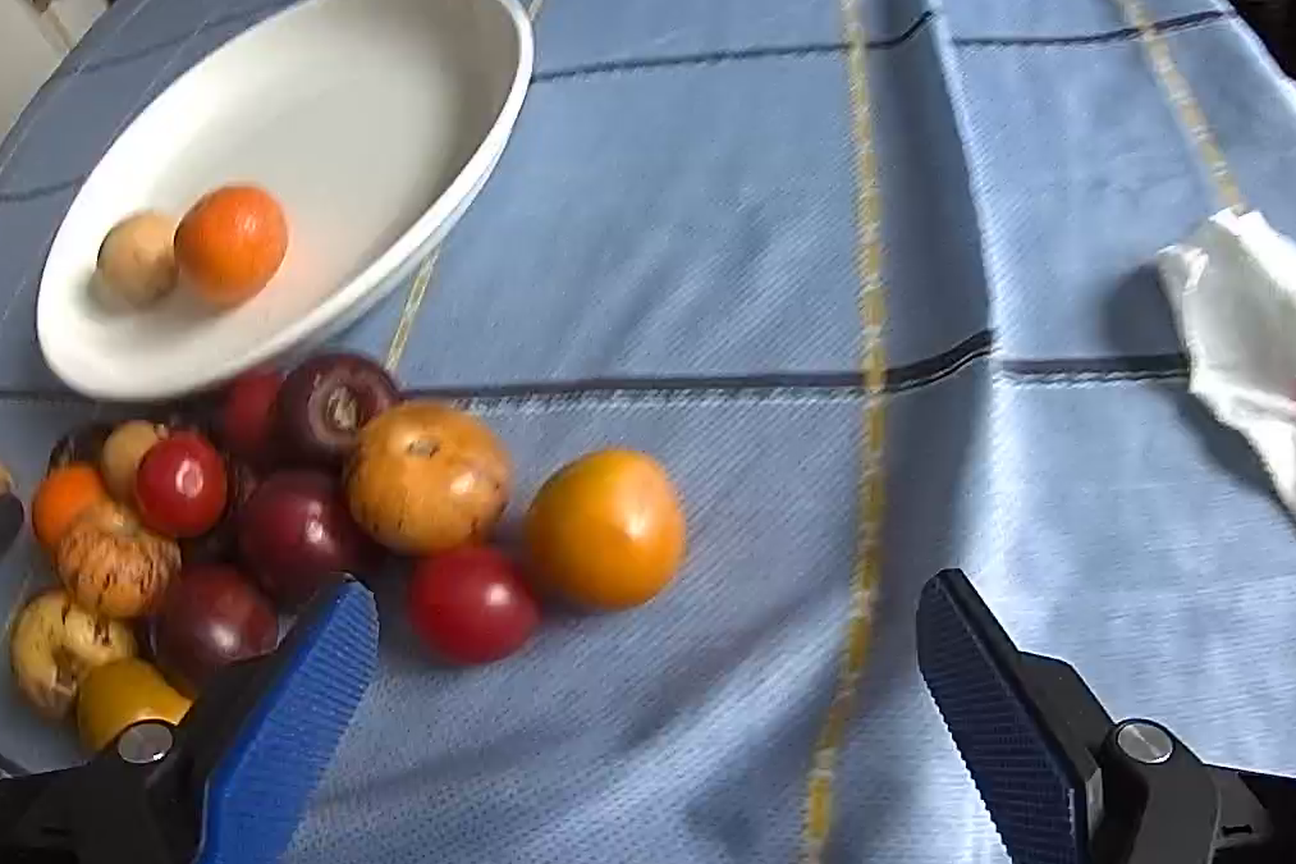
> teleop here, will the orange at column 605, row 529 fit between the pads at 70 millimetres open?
yes
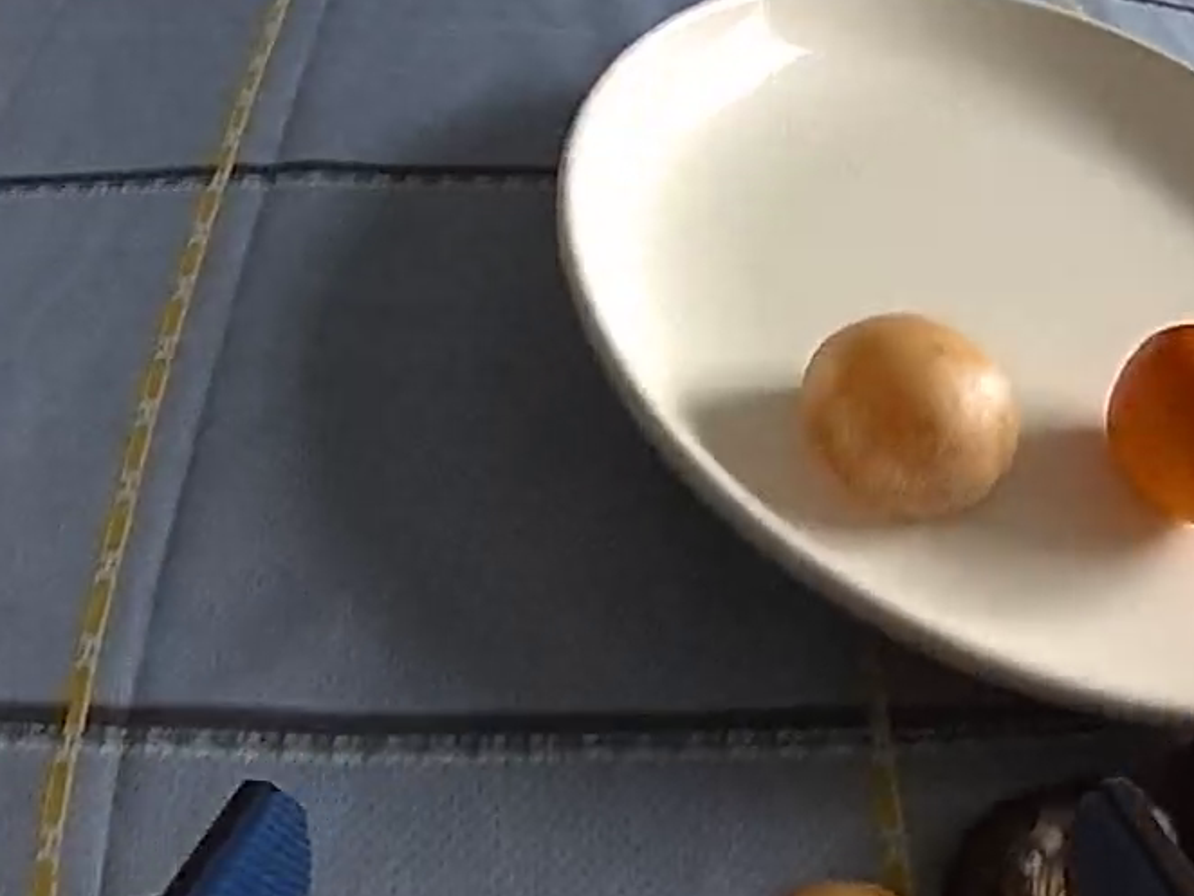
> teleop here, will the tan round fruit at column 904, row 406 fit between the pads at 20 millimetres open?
no
